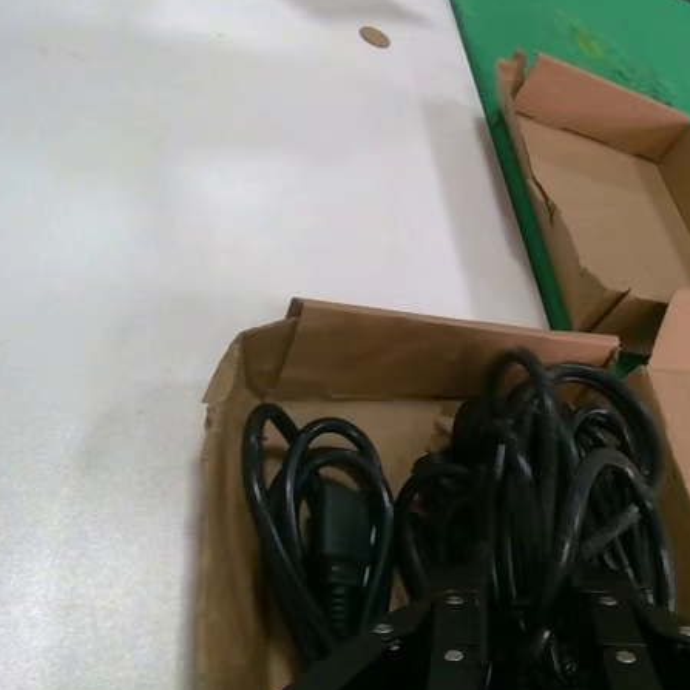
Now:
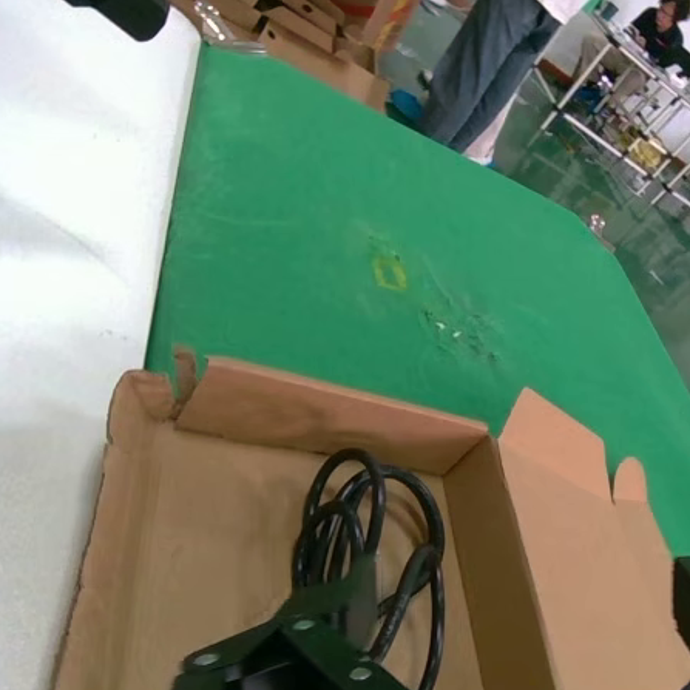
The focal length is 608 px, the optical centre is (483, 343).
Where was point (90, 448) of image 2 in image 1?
[471, 119]
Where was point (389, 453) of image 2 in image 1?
[627, 139]
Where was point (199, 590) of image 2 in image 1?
[551, 185]
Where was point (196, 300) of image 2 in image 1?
[488, 51]
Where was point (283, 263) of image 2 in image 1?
[525, 34]
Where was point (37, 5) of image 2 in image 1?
out of view
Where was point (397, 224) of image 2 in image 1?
[584, 15]
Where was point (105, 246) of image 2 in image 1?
[429, 19]
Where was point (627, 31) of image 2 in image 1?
out of view
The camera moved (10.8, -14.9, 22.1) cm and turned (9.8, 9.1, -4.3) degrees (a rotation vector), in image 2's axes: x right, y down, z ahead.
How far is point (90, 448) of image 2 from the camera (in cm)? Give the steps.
Match in image 1: (471, 119)
Lens distortion: small
Without the rotation = (471, 119) rotated by (-9.8, -9.1, 4.3) degrees = (389, 225)
Parallax in x = 389 - 90 = 299 px
Pixels from centre = 389 - 483 = -94 px
Depth = (focal length × move right - pixels from centre × move ahead) / parallax = (608 × 10.8 - (-94) × 22.1) / 299 = (6566.4 - (-2077.4)) / 299 = 8643.8 / 299 = 28.9 cm
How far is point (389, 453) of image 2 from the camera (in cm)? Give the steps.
Match in image 1: (627, 139)
Lens distortion: small
Without the rotation = (627, 139) rotated by (-9.8, -9.1, 4.3) degrees = (534, 260)
Parallax in y = 260 - 453 = -193 px
Pixels from centre = 260 - 343 = -83 px
Depth = (focal length × move down - pixels from centre × move ahead) / parallax = (608 × (-14.9) - (-83) × 22.1) / (-193) = (-9059.2 - (-1834.3)) / (-193) = -7224.9 / (-193) = 37.4 cm
